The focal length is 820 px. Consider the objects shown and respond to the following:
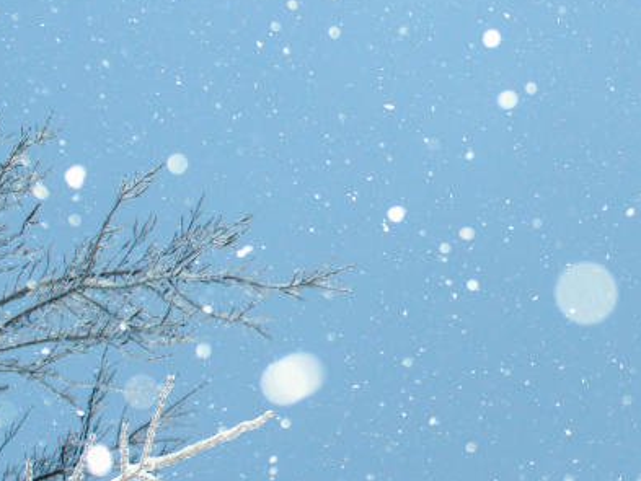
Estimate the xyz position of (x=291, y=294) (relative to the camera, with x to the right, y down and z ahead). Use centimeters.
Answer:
(-16, 40, 600)

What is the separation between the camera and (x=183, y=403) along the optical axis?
6.10 meters

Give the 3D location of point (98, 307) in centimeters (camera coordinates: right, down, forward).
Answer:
(-136, 46, 580)

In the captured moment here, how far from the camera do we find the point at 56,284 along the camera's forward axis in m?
5.78

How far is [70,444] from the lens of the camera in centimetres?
601

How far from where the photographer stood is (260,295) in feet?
19.4

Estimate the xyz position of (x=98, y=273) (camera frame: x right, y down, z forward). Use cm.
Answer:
(-136, 24, 582)

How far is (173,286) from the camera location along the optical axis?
230 inches

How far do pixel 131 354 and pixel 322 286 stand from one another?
4.37ft

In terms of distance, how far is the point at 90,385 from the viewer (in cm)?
574

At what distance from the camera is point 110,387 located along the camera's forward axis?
5839 mm

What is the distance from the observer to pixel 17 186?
5708mm

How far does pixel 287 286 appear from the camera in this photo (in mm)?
5886
